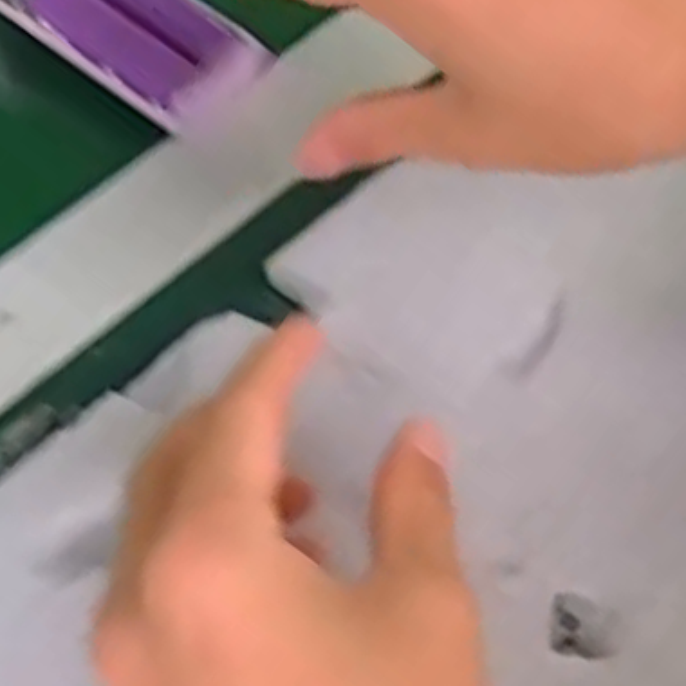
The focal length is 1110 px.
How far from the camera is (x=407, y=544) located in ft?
0.744

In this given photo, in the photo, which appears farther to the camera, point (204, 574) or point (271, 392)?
point (271, 392)

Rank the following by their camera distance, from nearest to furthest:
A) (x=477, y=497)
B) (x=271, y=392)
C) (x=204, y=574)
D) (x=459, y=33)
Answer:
(x=204, y=574)
(x=271, y=392)
(x=459, y=33)
(x=477, y=497)

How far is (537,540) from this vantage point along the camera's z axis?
0.288m

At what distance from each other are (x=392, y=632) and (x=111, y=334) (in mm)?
158

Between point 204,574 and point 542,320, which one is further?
point 542,320

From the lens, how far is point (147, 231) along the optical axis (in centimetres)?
34.9

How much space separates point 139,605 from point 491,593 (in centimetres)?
10.9

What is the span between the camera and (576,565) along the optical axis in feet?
0.934

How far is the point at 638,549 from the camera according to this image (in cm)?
28.5

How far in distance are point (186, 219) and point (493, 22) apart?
128 millimetres

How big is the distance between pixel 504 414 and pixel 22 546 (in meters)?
0.133

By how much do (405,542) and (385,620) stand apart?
2.4 cm

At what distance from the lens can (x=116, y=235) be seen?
349mm

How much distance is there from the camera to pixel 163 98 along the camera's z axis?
0.363 metres

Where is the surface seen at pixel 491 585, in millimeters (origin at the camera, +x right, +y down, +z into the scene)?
(39, 63, 282)

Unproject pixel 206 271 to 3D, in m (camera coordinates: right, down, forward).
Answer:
(-0.040, -0.020, 0.332)

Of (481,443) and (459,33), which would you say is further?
(481,443)

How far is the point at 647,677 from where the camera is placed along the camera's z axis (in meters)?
0.268

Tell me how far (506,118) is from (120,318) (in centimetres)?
13.1

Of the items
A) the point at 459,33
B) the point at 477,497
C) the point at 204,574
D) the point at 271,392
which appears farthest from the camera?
the point at 477,497

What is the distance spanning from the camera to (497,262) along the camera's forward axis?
0.325 meters

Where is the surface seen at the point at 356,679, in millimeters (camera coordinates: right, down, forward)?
(2, 61, 196)
